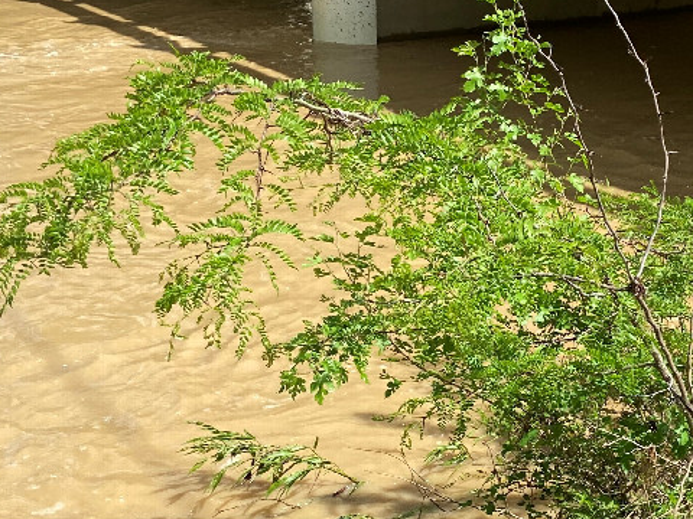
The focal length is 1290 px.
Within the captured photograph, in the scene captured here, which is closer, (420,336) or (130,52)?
(420,336)

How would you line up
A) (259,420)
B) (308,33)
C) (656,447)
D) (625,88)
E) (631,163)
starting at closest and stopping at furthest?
(656,447) → (259,420) → (631,163) → (625,88) → (308,33)

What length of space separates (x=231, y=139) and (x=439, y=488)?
205 centimetres

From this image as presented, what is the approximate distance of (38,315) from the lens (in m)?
7.41

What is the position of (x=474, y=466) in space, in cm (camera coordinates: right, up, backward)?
(55, -90, -559)

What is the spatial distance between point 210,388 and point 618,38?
32.2 ft

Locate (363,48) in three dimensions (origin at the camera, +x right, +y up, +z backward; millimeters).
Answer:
(190, 2308, -14136)

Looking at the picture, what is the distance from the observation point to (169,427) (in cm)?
615

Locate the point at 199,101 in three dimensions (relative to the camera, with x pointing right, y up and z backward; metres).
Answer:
(-0.43, 0.48, -3.98)

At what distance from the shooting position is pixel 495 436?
15.8 ft

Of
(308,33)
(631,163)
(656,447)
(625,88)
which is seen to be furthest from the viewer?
(308,33)

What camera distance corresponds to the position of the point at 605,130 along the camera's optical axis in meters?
10.9

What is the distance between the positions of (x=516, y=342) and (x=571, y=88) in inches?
353

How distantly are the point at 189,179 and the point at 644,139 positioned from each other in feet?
12.4

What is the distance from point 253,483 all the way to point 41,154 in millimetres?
5454

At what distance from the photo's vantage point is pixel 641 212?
4384 millimetres

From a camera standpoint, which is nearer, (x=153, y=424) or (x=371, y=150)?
(x=371, y=150)

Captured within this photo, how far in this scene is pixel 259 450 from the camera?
553cm

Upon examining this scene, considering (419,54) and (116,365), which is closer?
(116,365)

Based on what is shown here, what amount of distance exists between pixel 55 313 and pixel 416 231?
152 inches

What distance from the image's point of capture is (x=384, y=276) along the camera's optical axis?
4.17 meters

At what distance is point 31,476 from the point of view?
19.0 ft

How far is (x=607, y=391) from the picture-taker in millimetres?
3833
